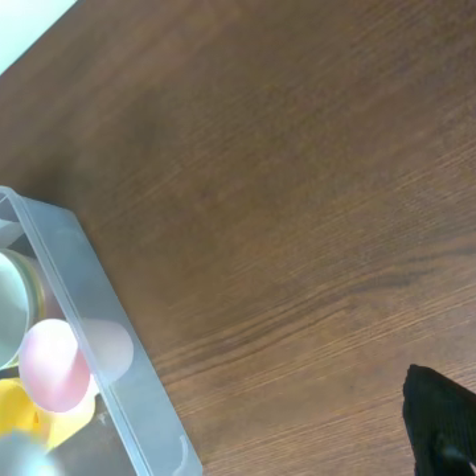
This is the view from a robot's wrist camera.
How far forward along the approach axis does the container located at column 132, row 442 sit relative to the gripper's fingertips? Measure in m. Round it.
Around 0.15 m forward.
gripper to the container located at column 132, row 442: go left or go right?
It's left for the container located at column 132, row 442.
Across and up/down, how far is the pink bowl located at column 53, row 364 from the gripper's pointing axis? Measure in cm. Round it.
Shift 10 cm left and 17 cm down.
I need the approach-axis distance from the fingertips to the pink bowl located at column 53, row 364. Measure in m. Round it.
Around 0.20 m forward.
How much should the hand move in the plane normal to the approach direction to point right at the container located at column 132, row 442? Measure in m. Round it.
Move 0.03 m left and 0.20 m down.
